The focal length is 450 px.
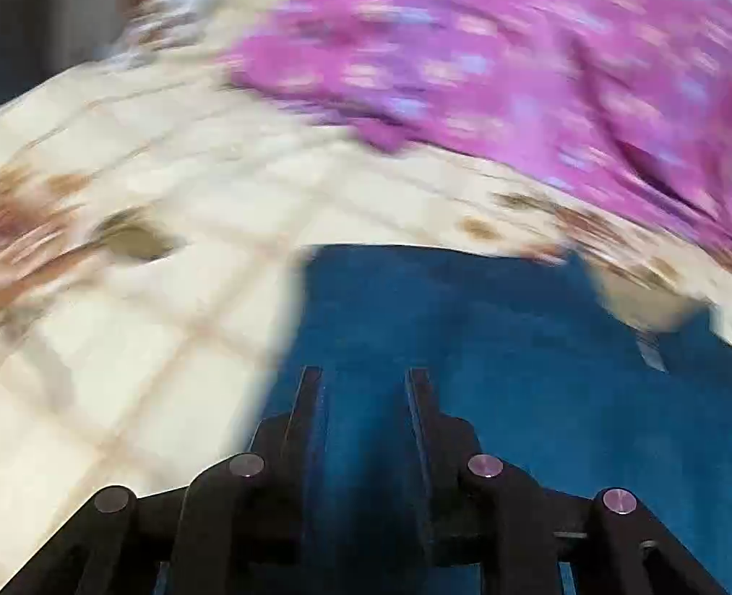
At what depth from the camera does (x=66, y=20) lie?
1.03 metres

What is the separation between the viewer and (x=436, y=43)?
0.55 metres

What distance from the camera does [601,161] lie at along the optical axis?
71.5cm

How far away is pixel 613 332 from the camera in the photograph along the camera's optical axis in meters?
0.28

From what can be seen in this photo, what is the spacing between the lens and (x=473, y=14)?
563mm

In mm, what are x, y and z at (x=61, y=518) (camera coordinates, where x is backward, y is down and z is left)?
(-155, 106, 142)

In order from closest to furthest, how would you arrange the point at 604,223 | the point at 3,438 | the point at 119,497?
1. the point at 119,497
2. the point at 3,438
3. the point at 604,223

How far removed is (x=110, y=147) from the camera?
1.265ft

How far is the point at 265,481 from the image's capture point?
0.08 m

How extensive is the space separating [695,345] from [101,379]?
425 millimetres

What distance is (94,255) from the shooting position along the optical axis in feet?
0.92

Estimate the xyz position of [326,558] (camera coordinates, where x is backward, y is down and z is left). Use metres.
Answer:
(-0.151, 0.101, 0.015)

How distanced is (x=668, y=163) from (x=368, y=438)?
836mm

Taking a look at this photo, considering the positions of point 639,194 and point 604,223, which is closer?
point 604,223

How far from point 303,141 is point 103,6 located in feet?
3.81

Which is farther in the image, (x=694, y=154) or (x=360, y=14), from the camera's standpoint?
(x=694, y=154)

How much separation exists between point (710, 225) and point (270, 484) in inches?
37.42

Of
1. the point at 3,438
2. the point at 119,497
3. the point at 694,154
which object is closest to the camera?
the point at 119,497

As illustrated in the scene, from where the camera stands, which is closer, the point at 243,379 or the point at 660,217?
the point at 243,379

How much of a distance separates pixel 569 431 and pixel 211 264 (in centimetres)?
25.3

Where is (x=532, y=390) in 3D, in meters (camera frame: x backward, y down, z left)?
(-0.221, 0.050, -0.088)

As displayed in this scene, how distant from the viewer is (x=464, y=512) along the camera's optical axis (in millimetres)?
73

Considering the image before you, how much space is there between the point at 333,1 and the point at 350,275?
50.2cm
